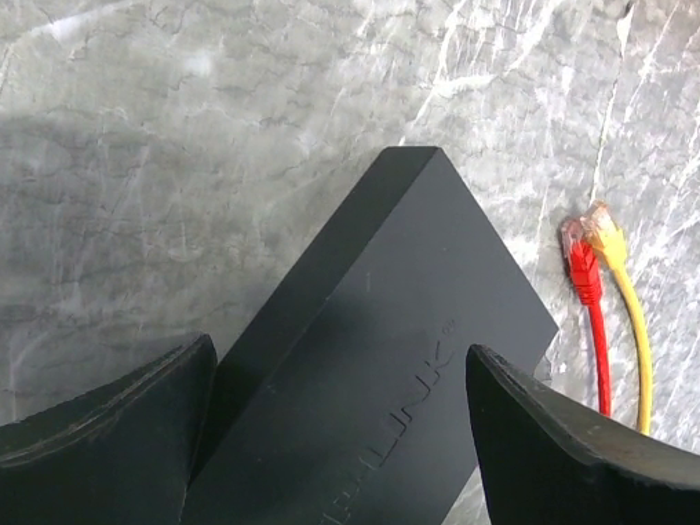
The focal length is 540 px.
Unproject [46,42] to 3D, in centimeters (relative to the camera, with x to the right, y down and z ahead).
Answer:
(-6.6, -4.8, 12.1)

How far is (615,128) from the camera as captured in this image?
256mm

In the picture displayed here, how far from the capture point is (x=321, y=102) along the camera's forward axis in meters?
0.163

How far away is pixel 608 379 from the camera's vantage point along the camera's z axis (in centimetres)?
27.4

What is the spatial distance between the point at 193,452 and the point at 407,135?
0.119 m

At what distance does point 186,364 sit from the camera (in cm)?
12.9

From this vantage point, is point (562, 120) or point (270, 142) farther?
point (562, 120)

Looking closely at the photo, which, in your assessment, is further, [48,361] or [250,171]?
[250,171]

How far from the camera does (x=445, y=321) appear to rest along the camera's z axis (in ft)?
0.536

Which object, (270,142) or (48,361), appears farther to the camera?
(270,142)

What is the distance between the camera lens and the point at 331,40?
6.35 inches

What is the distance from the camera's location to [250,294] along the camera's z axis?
0.519ft

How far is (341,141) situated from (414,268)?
4.7cm

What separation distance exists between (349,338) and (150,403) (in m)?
0.055

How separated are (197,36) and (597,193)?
197 mm

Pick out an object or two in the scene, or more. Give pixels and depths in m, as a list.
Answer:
- matte-black switch (346, 423): 0.148 m

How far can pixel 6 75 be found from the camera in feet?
0.385

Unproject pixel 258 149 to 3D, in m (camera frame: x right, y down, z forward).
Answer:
(-0.026, -0.031, 0.153)
